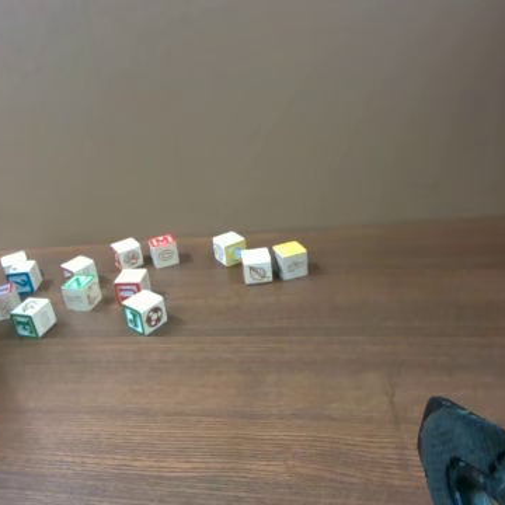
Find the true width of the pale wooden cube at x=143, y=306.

4.3 centimetres, roughly.

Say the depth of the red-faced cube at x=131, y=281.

About 48.9 centimetres.

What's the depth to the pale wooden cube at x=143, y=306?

44.2 centimetres.

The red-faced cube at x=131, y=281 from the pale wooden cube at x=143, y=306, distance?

I get 5.5 centimetres.

